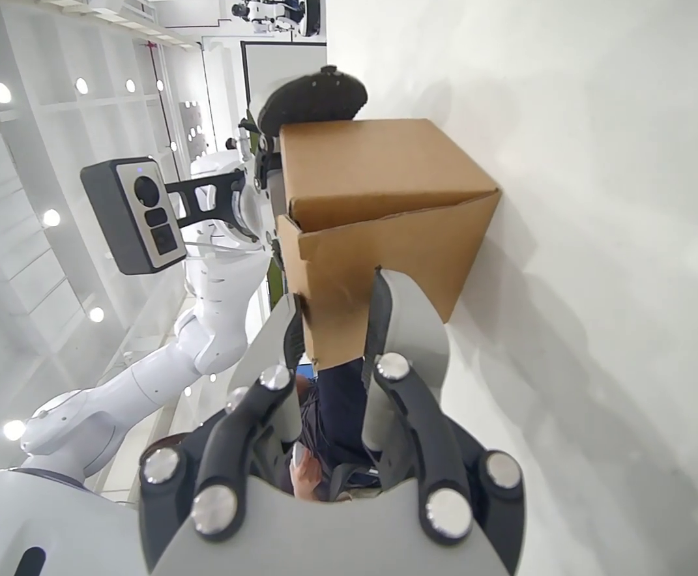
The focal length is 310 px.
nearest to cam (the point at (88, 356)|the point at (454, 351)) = point at (454, 351)
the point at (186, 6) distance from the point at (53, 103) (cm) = 310.5
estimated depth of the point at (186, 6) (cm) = 541.6
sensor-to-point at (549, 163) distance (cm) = 8.7
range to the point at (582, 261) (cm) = 7.9
